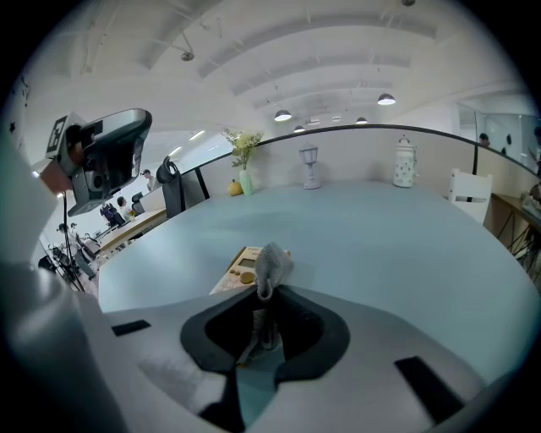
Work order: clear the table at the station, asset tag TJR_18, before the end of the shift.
**Depth reading at the small lamp located at (x=310, y=166)?**
0.457 m

**Based on this photo, what's the distance between the small lamp located at (x=310, y=166) and the calculator located at (x=239, y=270)?**
0.451 m

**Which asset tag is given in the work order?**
The asset tag in the work order is TJR_18.

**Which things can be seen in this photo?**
Table, gripper, grey cloth, flowers in a vase, white canister, ceiling lamps

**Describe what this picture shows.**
A gripper reaches over a large pale blue-green table in a bright room, with a vase of flowers and a few other items along the table's far edge.

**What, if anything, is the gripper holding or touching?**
The gripper is holding a piece of grey cloth.

